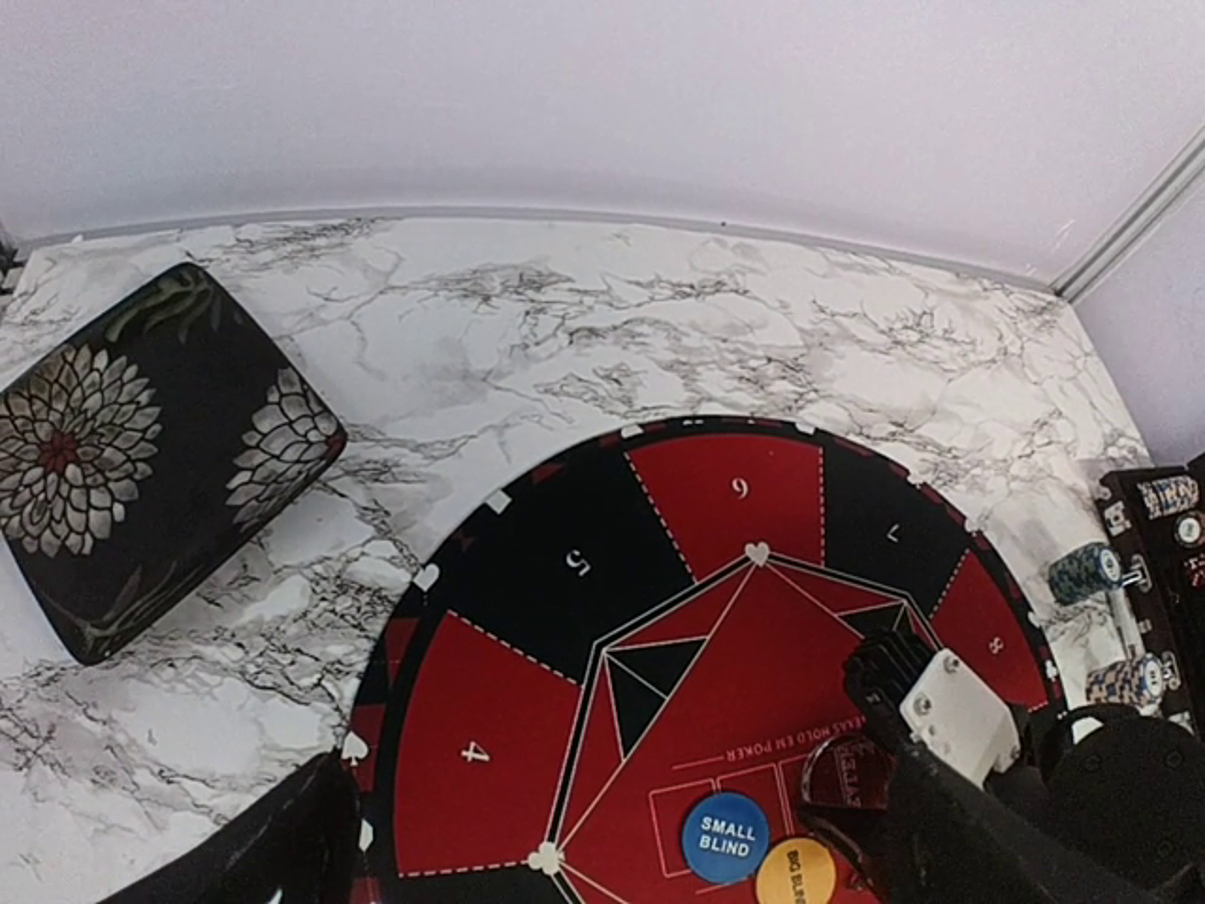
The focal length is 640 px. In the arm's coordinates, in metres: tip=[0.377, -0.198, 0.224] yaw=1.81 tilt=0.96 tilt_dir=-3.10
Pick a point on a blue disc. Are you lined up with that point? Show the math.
Blue disc: at (725, 833)
Going straight down, the gripper lands at: (500, 788)
Error right in the picture: about 0.113 m
Error up in the picture: about -0.025 m
Picture right, in the arm's axes = (cos(yaw), sin(yaw)) = (cos(1.81), sin(1.81)) = (-0.237, 0.972)
Picture up, in the arm's axes = (-sin(yaw), cos(yaw)) = (-0.972, -0.237)
Move = error right * picture right + error up * picture up = 0.113 * (-0.237, 0.972) + (-0.025) * (-0.972, -0.237) = (-0.002, 0.116) m
Goal = tip + move = (0.377, -0.198) + (-0.002, 0.116) = (0.375, -0.082) m
Distance to move = sqrt((-0.002)^2 + 0.116^2) = 0.116 m
Lined up (within 0.02 m)? 0.116 >= 0.02, so no
